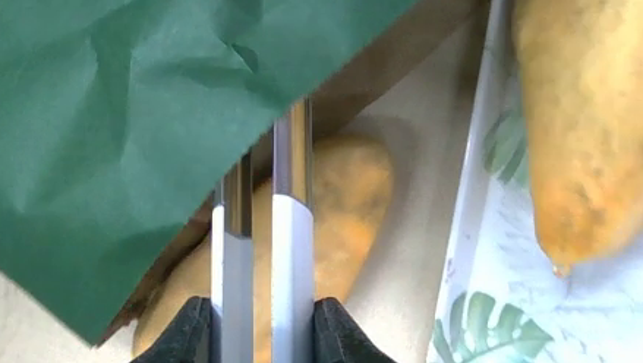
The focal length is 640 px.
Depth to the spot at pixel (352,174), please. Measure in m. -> ~0.248 m
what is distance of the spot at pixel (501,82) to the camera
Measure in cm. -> ~24.7 cm
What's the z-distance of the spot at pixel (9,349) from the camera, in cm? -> ~30.1 cm
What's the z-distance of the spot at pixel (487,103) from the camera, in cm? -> ~24.2 cm
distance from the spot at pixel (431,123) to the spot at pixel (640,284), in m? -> ~0.099 m
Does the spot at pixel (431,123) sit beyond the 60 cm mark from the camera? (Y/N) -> N
